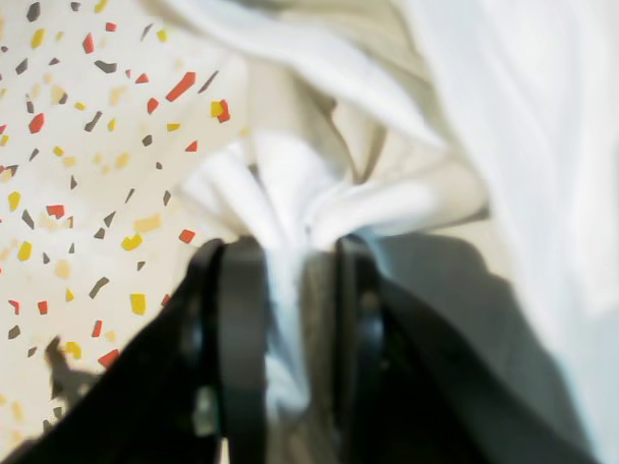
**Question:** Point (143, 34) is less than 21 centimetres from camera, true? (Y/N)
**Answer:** N

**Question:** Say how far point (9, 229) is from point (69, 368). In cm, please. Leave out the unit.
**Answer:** 10.5

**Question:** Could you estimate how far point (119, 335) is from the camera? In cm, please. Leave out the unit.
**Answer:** 28.2

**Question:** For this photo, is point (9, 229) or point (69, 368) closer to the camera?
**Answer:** point (69, 368)

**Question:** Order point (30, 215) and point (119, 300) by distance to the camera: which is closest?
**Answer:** point (119, 300)

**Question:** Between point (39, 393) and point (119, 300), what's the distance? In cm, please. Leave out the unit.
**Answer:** 7.3

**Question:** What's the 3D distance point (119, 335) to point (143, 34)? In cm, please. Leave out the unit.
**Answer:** 17.4

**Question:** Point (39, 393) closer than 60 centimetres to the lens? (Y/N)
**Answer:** Y

